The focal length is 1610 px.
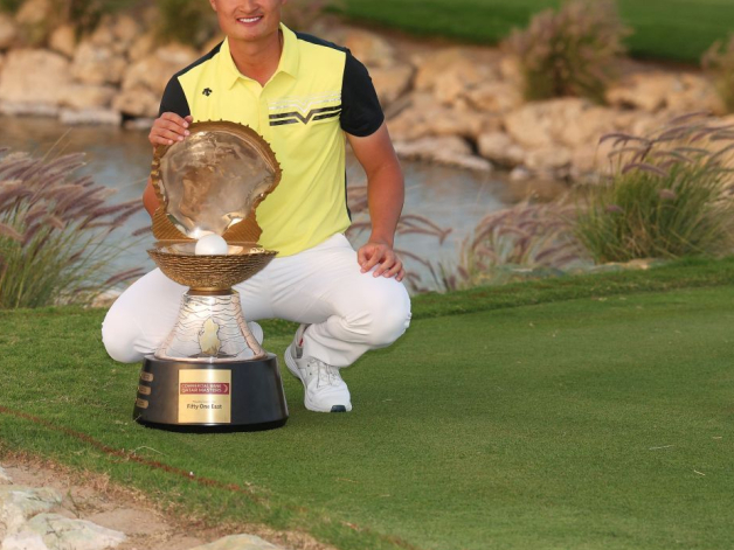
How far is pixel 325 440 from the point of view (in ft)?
17.5

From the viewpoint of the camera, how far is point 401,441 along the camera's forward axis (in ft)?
17.5

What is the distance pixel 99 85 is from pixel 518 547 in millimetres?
17918

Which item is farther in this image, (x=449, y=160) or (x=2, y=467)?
(x=449, y=160)

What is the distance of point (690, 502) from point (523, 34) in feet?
49.7

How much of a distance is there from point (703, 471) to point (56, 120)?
1674 centimetres

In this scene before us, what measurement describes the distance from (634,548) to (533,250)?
7.11m

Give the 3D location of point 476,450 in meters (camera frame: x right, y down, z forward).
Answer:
(0.35, 0.57, 5.26)

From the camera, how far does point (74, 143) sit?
18832 millimetres

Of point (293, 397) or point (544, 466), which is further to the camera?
point (293, 397)

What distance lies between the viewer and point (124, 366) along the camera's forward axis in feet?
21.4

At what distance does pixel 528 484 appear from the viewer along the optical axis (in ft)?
16.0

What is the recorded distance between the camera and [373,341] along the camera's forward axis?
5744mm

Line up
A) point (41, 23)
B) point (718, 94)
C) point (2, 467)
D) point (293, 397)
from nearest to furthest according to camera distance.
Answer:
point (2, 467), point (293, 397), point (718, 94), point (41, 23)

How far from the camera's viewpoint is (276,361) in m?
5.47

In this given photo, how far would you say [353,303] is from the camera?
5.68 metres

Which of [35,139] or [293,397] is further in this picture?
[35,139]

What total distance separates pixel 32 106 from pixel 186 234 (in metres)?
16.2

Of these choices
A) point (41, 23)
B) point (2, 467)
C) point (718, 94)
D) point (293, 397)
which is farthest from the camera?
point (41, 23)

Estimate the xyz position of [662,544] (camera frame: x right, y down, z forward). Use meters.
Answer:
(0.79, 0.72, 4.34)

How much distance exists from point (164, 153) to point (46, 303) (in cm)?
352

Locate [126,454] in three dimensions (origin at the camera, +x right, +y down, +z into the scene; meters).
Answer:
(-0.76, 0.57, 5.07)

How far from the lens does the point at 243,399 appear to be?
17.6 ft
